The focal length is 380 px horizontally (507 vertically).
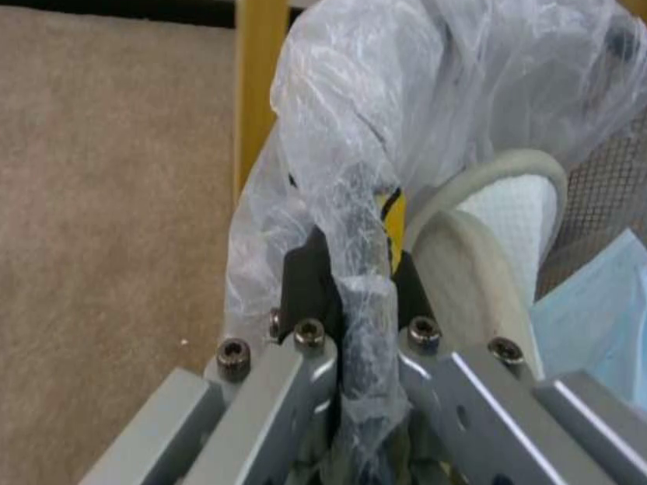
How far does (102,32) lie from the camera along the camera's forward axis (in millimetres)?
676

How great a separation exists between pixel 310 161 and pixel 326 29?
3.6 centimetres

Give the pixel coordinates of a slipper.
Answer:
[494, 227]

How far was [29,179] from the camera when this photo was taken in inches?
19.10

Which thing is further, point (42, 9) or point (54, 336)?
point (42, 9)

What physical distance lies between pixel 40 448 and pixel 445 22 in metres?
0.424

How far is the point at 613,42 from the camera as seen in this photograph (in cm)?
16.4

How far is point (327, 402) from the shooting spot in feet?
0.308

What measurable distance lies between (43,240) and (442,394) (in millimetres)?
514

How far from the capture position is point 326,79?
12.1 cm

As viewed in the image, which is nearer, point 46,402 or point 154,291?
point 46,402

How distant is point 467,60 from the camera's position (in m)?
0.154

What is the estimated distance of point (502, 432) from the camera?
72mm

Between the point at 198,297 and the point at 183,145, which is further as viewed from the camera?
the point at 183,145

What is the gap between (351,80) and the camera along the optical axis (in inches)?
4.77

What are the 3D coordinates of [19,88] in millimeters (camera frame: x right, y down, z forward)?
(-474, -180, 565)

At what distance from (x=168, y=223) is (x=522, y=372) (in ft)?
1.581

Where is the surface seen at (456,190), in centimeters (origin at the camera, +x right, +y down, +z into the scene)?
(6.3, -1.9, 18.4)
